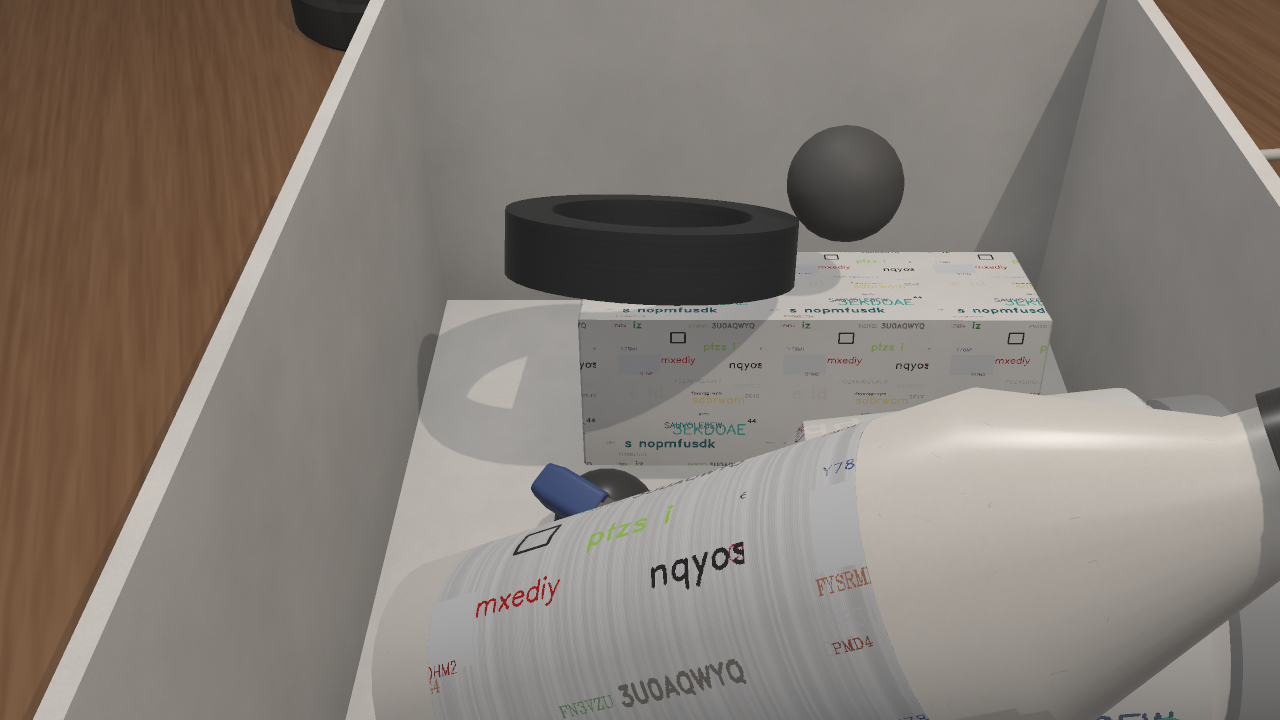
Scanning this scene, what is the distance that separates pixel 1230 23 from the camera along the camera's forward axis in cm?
82.0

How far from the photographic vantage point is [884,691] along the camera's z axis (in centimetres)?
18.7

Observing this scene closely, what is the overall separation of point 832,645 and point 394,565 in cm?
30.7

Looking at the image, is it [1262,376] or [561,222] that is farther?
[561,222]

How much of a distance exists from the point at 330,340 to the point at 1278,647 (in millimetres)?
285

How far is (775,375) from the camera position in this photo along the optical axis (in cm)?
46.6

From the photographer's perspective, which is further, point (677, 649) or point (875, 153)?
point (875, 153)

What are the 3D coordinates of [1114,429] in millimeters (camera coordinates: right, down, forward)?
(73, 11, 185)

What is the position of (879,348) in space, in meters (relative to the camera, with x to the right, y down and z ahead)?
(0.092, -0.004, 0.459)

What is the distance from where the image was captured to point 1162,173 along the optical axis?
430 mm

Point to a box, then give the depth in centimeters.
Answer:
(804, 354), 46.1 centimeters

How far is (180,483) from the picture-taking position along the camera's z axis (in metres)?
0.276

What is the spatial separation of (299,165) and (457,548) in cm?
17.0

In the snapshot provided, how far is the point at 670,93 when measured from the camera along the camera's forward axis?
1.700 ft

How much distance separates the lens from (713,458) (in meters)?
0.486

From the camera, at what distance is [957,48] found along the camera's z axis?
501mm

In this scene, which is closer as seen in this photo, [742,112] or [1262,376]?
[1262,376]

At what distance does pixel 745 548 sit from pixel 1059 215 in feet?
1.314
